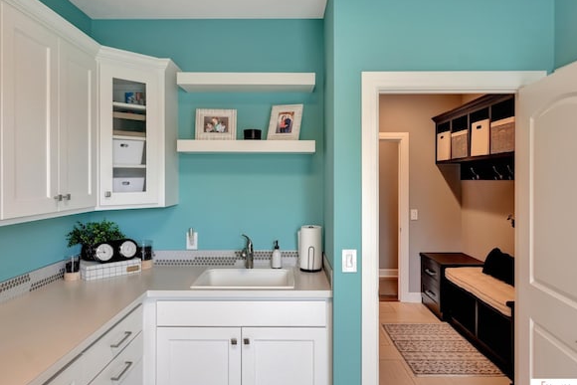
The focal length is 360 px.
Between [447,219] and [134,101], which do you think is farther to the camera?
[447,219]

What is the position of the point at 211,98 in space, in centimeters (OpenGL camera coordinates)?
(-53, 64, -244)

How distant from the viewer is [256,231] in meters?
2.47

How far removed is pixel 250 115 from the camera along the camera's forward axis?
245 centimetres

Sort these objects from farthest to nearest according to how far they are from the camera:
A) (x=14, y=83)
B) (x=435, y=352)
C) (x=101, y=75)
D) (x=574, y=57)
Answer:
1. (x=435, y=352)
2. (x=101, y=75)
3. (x=574, y=57)
4. (x=14, y=83)

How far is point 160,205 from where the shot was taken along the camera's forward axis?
2.20m

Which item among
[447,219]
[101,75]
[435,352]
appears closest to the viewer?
[101,75]

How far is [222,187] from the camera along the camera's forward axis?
2.47m

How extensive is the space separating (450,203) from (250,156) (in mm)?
2937

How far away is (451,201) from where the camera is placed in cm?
434

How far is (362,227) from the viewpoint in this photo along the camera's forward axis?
1809mm

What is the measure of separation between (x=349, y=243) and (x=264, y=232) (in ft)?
2.67

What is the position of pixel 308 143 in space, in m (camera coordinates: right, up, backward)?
(0.12, 0.30, -2.19)

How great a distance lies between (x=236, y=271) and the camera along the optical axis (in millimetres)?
2334

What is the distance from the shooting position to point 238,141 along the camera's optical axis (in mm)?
2208

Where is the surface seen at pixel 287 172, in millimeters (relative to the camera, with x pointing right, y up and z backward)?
(-11, 138, -2465)

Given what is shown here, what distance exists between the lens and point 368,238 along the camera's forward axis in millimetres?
1806

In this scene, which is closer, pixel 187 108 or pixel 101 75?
pixel 101 75

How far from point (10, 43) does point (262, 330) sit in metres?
1.69

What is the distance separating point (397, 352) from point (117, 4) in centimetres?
333

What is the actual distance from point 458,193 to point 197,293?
11.7 feet

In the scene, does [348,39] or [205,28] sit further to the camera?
[205,28]

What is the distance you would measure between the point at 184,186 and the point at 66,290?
93 centimetres
